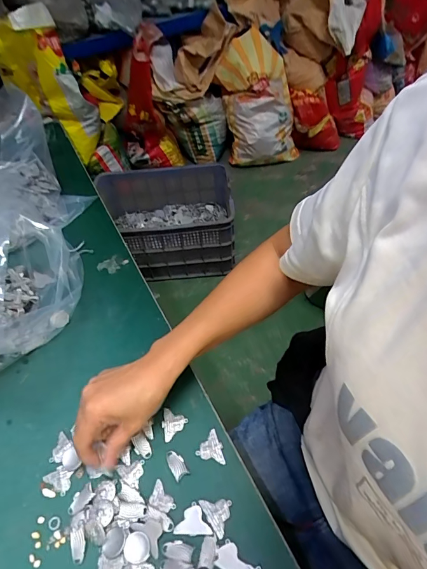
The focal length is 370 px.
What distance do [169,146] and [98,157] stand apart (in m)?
0.360

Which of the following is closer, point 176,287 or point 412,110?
point 412,110

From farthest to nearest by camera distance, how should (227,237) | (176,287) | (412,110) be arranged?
(176,287) > (227,237) > (412,110)

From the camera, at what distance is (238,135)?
1.751m

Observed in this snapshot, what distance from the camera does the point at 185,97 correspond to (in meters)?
1.786

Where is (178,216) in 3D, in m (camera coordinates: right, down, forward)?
(-0.143, -0.274, 1.487)

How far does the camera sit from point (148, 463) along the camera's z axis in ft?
1.256

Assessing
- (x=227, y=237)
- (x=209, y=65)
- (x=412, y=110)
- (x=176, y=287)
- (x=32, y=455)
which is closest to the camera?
(x=412, y=110)

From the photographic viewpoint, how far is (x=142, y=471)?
378 millimetres

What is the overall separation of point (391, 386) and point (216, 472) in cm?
22.3

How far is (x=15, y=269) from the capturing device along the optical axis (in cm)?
51.7

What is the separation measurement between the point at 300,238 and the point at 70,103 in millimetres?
1572

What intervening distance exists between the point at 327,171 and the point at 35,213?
1.671 metres

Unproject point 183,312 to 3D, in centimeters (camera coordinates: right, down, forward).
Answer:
(-12.6, 11.8, 154.1)

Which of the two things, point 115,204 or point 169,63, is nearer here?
point 115,204

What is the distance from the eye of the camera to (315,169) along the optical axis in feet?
6.114

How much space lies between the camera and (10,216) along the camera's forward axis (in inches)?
21.73

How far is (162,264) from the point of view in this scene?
141.9 cm

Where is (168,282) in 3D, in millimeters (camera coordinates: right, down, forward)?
(-184, -6, 1487)

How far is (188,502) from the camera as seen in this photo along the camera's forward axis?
359 millimetres

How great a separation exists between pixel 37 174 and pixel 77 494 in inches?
19.65

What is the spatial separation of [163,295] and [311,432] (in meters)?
1.132

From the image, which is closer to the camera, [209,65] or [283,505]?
[283,505]
